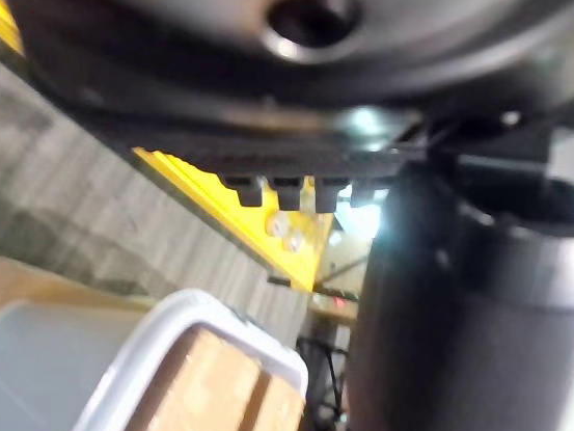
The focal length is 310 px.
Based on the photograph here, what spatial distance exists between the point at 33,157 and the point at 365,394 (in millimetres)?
756

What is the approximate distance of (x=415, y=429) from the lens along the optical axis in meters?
0.05

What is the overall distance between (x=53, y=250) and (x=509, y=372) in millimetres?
792

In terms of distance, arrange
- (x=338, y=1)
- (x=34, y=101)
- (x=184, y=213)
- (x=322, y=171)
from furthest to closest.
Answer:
(x=184, y=213) > (x=34, y=101) > (x=322, y=171) > (x=338, y=1)

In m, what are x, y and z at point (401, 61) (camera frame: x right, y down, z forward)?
(0.015, -0.020, 0.041)

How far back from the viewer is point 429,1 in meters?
0.04

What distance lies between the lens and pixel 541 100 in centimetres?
4.3

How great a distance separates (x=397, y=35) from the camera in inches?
1.56

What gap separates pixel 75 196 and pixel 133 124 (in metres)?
0.76

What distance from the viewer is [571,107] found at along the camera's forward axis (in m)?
0.04

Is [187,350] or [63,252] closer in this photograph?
[187,350]

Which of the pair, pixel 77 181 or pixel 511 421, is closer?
pixel 511 421

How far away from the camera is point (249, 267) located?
1.22 meters

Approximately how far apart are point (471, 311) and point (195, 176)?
0.66m

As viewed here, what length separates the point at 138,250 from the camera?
81.5 centimetres

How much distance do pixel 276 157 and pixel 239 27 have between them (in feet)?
0.08

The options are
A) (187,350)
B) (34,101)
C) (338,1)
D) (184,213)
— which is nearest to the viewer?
(338,1)

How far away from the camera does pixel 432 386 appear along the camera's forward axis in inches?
1.97

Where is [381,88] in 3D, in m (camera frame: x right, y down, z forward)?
(0.013, -0.018, 0.044)

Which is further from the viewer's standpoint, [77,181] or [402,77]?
[77,181]

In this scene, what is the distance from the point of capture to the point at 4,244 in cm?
59.6

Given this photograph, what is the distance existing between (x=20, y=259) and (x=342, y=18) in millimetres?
769

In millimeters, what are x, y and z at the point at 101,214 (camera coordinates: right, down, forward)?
(-409, 0, 731)
